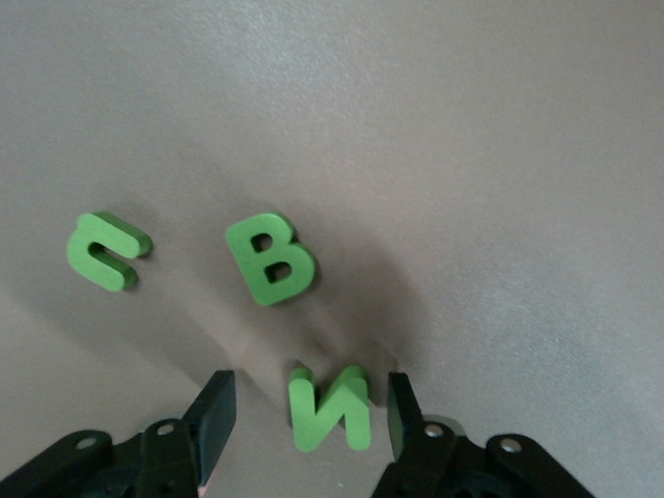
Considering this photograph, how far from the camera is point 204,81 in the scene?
0.442ft

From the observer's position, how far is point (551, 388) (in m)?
0.153

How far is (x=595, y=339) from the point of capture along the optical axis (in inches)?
5.83

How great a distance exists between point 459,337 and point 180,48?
0.141 metres

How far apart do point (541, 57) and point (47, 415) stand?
0.758 feet

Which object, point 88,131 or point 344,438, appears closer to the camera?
point 88,131

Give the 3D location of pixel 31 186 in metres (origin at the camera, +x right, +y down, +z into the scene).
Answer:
(-0.111, -0.025, 0.146)

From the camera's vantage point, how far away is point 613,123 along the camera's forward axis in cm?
13.2

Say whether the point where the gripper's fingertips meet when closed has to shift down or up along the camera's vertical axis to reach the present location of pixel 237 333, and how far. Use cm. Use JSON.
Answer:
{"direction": "up", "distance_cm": 3.1}

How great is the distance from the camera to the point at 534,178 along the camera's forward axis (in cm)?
13.7

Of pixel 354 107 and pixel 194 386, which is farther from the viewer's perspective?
pixel 194 386

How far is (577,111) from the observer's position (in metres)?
0.131

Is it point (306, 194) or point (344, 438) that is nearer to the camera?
point (306, 194)

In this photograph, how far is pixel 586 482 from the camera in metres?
0.162

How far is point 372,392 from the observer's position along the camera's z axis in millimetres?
157

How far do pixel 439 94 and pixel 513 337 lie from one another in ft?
0.300

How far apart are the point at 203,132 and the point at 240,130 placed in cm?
1.3

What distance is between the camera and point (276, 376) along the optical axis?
6.20 inches

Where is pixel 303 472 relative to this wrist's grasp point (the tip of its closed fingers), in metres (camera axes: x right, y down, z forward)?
(-0.003, 0.029, 0.002)

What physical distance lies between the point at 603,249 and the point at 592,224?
10 millimetres

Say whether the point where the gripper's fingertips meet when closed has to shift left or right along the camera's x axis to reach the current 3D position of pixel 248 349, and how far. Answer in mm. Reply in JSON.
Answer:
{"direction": "left", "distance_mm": 23}

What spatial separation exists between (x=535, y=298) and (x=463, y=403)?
0.049 meters

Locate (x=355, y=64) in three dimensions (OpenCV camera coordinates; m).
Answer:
(0.007, -0.062, 0.132)

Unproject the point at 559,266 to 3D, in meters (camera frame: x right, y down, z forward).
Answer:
(0.080, 0.005, 0.143)

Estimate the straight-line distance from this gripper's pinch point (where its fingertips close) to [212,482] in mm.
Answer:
55
